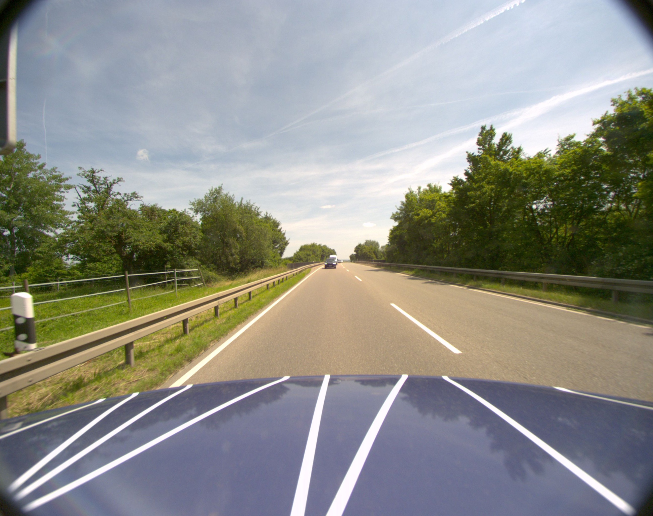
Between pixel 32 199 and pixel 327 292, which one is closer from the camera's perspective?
pixel 327 292

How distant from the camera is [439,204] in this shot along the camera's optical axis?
2259 centimetres

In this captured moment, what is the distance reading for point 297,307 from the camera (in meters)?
7.92

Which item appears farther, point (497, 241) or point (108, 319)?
point (497, 241)

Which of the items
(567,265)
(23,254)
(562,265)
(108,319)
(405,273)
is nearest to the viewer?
(108,319)

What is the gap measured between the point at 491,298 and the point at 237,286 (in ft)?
51.1

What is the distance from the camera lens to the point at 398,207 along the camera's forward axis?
28.1m

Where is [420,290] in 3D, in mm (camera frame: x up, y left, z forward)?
(-1433, -4454, 11037)

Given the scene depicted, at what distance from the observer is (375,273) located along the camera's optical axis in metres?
22.9

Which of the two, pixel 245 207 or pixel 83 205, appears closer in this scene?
pixel 83 205

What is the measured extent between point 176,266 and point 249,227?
267 inches

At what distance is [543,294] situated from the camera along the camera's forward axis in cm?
884

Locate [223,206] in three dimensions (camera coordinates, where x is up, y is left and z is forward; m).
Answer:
(4.55, 8.77, 19.22)

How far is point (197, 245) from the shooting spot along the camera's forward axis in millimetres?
18901

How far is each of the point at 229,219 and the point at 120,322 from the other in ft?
40.0

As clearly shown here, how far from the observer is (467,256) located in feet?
57.0

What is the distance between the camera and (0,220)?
1938 centimetres

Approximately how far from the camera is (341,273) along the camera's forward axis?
2362cm

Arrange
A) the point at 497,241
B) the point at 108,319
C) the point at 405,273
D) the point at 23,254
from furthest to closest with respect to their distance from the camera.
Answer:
the point at 23,254 > the point at 405,273 > the point at 497,241 > the point at 108,319

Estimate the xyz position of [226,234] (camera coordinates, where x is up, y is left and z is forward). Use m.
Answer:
(2.71, 10.53, 23.92)

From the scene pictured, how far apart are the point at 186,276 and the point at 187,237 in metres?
2.87

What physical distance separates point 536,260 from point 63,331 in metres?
19.3

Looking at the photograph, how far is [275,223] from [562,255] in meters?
29.5
